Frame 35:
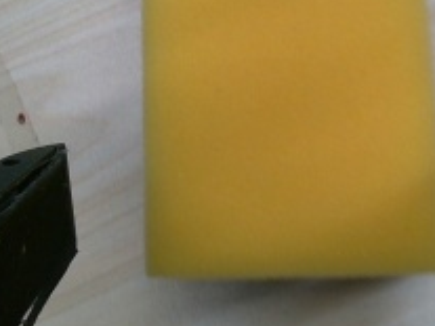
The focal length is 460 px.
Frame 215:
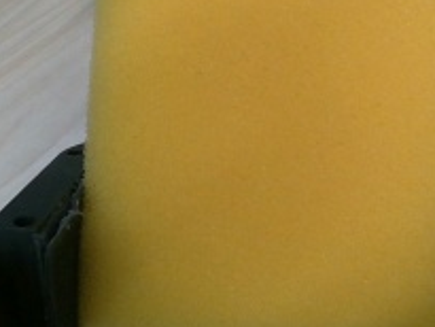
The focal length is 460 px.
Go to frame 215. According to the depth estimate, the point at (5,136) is 22.8 cm from the camera.
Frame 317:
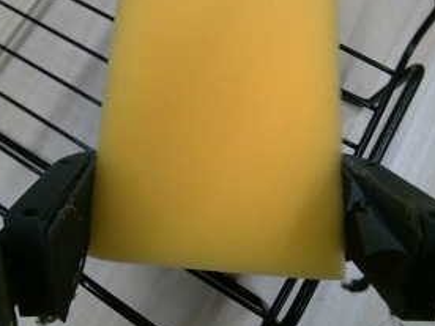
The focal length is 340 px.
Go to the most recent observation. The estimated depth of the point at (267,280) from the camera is 15.7 cm.
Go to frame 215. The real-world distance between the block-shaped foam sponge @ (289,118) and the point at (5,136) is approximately 19.2 cm.
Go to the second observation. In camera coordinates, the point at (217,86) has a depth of 7.6 cm.
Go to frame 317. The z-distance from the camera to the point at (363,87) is 18.0 cm.
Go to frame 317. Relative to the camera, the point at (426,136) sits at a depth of 17.4 cm.
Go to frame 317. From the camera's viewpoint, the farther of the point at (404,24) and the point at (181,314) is the point at (404,24).
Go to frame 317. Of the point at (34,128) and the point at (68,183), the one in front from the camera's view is the point at (68,183).
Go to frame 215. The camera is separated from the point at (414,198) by 7.2 cm.
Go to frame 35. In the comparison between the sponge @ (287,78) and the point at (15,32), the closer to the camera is the sponge @ (287,78).
